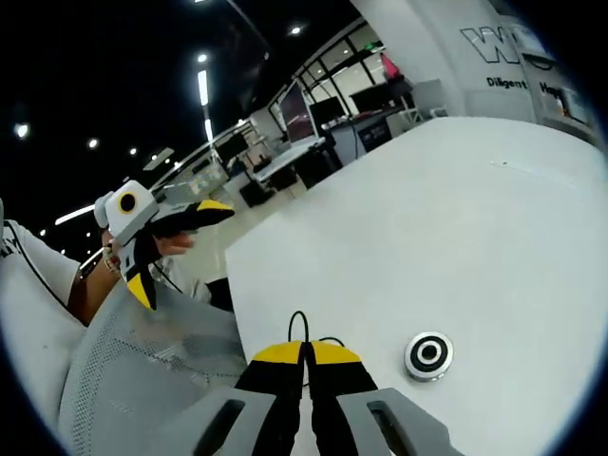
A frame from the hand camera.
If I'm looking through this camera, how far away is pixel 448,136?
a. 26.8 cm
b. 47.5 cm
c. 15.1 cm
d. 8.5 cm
b.
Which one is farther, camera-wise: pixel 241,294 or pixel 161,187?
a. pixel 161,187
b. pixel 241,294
a.
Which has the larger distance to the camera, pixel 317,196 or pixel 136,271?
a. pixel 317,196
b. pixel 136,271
a.
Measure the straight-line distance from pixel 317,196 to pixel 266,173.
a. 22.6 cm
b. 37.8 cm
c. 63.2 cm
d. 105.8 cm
a.
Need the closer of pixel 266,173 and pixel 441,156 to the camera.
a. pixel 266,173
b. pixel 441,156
b.
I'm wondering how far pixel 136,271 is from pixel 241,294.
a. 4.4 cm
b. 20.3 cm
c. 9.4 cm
b.
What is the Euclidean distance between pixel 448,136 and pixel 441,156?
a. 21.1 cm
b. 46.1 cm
a.
